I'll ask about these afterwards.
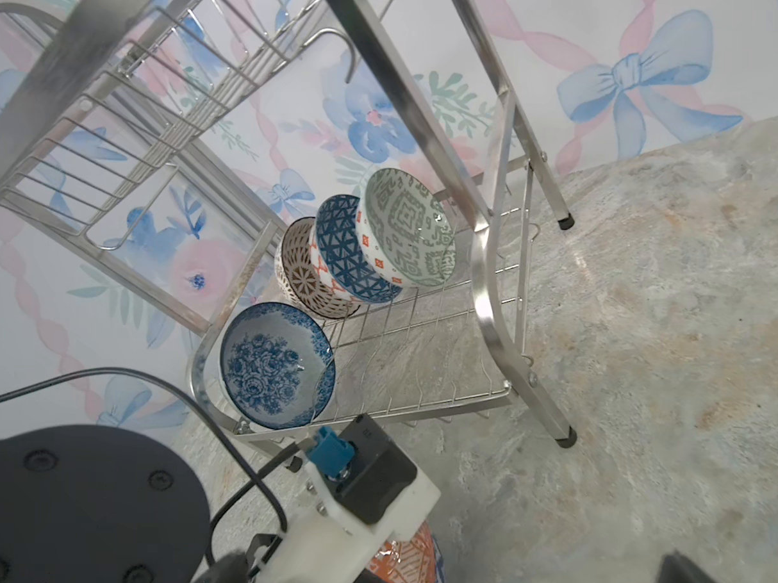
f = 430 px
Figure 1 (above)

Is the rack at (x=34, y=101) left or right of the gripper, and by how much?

left 6.2 inches

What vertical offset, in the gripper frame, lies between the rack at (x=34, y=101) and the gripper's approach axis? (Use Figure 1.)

up 3.5 inches

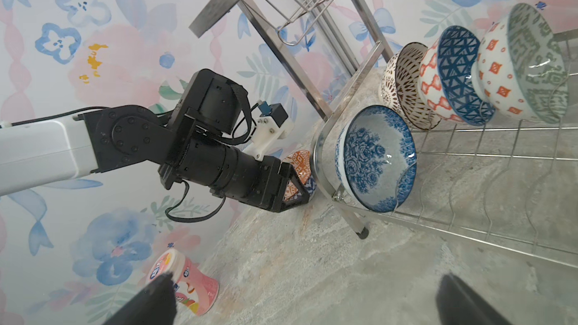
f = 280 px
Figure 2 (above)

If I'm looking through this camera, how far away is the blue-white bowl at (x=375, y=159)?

15.0 inches

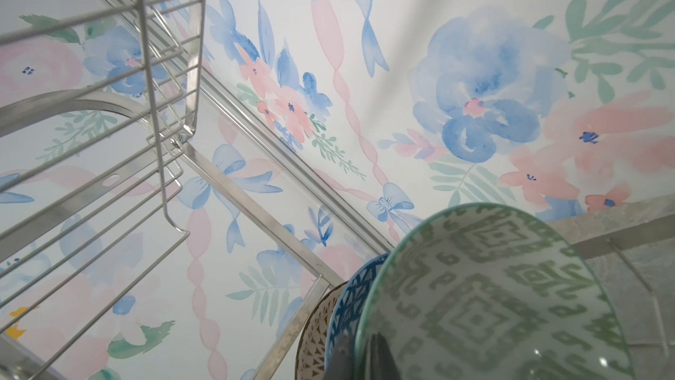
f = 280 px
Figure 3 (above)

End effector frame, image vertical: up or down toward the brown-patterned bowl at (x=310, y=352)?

down

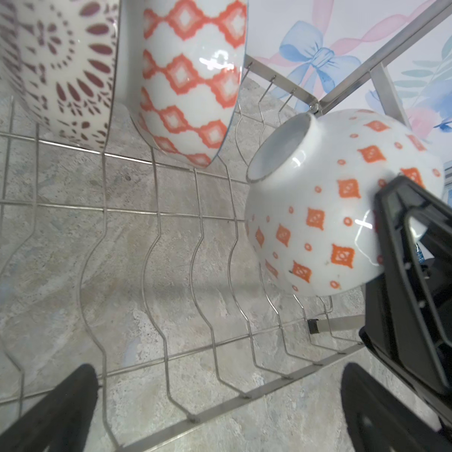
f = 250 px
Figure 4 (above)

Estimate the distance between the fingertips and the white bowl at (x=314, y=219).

3.0 inches

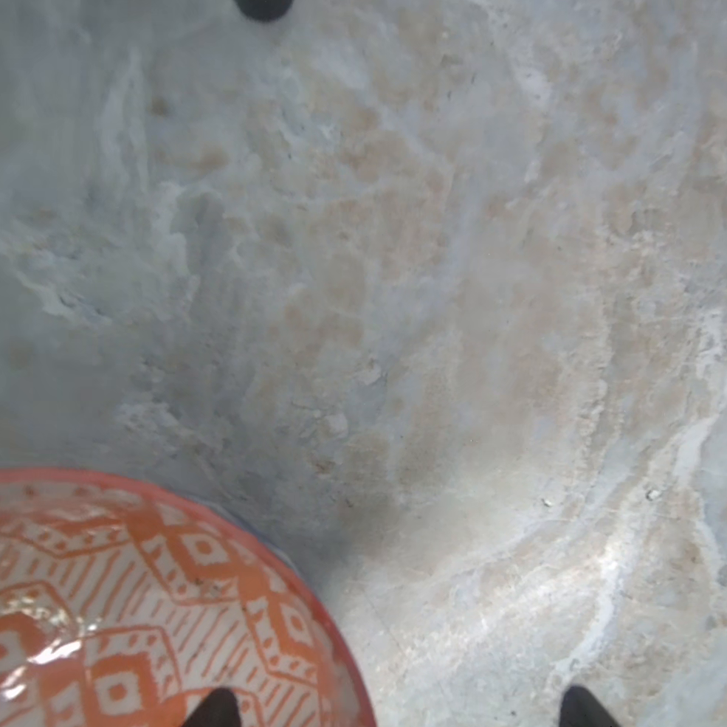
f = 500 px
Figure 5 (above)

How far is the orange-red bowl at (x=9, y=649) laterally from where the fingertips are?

left 3.9 inches

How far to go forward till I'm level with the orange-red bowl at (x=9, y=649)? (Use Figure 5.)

1.2 inches

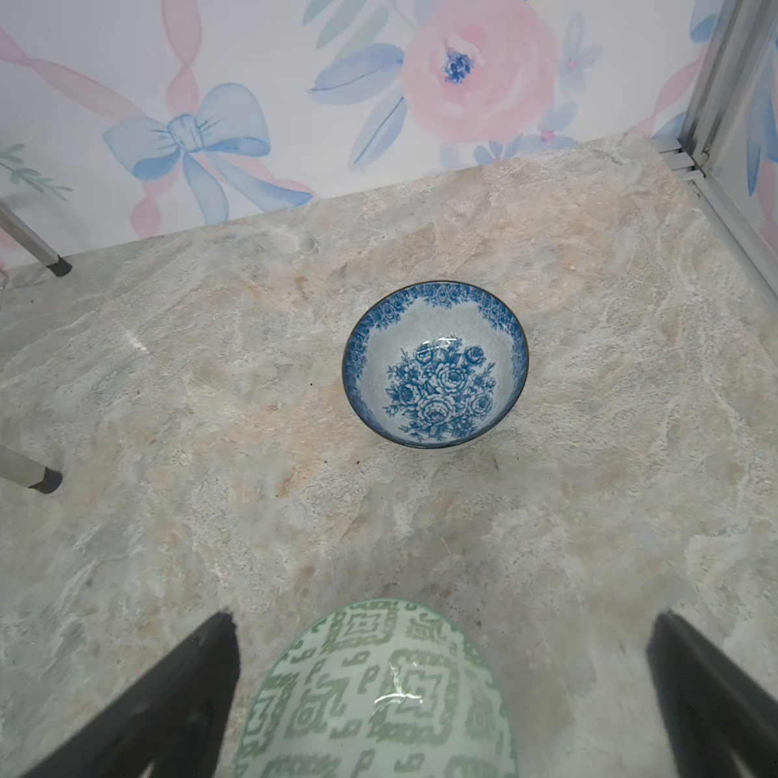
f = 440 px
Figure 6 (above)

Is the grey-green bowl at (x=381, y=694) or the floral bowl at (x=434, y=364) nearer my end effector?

the grey-green bowl

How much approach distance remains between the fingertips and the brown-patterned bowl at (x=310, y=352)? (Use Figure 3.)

1.9 inches

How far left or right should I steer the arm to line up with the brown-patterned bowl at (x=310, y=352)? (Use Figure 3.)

left 1.1 inches

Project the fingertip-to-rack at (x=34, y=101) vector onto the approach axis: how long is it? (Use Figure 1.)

4.9 inches

